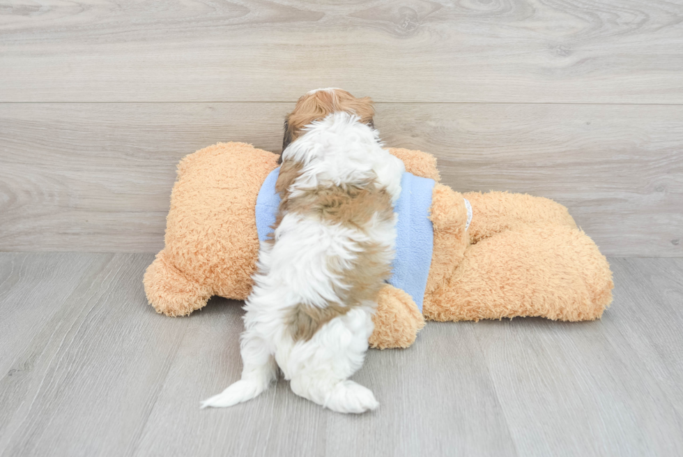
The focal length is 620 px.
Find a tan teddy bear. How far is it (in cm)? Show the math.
Location: (461, 264)
Edge pixels: (168, 226), (610, 271)
Apparent span = √((610 - 168)² + (271 - 226)²) = 444 px
Real span ≈ 42.0 cm
Depth = focal length · real span / apparent span = 620 · 42.0 / 444 = 58.6 cm
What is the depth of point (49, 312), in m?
0.617
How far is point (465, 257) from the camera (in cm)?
59.1
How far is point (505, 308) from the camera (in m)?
0.576
